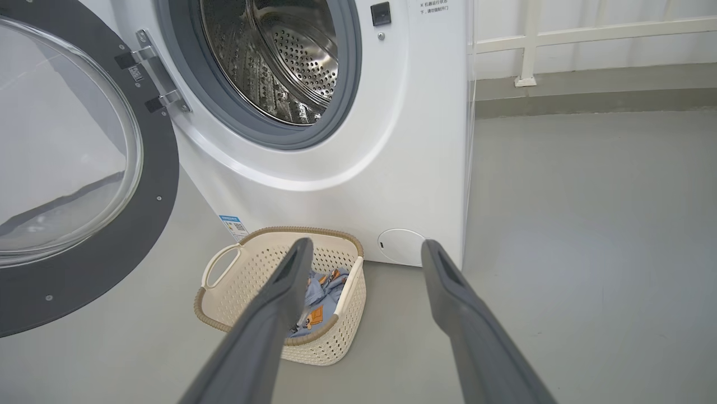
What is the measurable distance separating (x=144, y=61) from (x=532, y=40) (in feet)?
3.468

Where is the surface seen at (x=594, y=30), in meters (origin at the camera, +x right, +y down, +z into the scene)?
(0.735, -0.525, 0.810)

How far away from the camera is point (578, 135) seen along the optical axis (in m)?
0.785

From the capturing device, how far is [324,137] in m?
0.441

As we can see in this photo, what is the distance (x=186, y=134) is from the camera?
1.694ft

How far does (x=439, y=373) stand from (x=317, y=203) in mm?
341

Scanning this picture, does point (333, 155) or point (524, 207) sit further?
point (524, 207)

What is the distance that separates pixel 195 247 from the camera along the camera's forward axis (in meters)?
0.811

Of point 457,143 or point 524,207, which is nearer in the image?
point 457,143

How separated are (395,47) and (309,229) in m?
0.359

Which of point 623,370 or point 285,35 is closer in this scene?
point 623,370

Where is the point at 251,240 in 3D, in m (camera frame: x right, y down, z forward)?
(-0.220, 0.085, 0.574)

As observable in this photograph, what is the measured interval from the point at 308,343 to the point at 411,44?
384 millimetres

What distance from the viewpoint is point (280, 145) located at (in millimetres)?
477

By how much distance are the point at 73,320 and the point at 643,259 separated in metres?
1.295

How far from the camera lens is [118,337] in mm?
610

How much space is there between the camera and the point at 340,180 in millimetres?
468

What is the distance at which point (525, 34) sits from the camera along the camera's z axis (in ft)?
2.869

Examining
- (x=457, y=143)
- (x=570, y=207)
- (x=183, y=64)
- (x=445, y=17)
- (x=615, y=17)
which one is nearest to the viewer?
(x=445, y=17)

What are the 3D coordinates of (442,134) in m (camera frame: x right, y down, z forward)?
(0.108, -0.082, 0.346)

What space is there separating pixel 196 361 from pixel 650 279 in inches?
32.16

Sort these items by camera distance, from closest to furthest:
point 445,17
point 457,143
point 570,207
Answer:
point 445,17 < point 457,143 < point 570,207

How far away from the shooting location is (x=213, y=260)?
51.4cm
